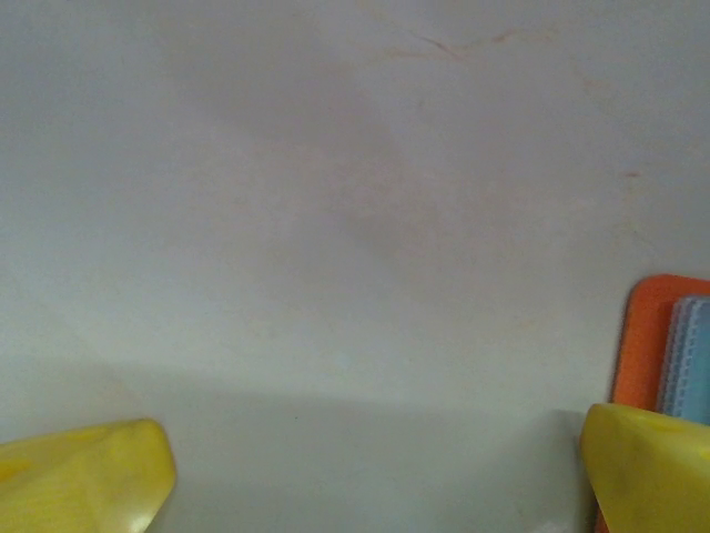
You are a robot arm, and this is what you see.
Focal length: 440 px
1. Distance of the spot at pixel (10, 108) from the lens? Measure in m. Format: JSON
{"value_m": 0.085}
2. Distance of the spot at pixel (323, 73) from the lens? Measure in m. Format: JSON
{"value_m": 0.088}
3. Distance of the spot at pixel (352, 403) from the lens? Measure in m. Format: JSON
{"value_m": 0.090}
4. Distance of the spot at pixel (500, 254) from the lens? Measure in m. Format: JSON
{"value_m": 0.091}
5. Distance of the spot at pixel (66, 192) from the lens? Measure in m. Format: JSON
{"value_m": 0.086}
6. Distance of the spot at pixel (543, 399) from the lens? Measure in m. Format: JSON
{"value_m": 0.092}
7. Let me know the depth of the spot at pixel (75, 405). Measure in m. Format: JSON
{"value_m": 0.086}
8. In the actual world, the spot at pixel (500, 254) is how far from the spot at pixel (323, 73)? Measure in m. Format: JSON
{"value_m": 0.052}
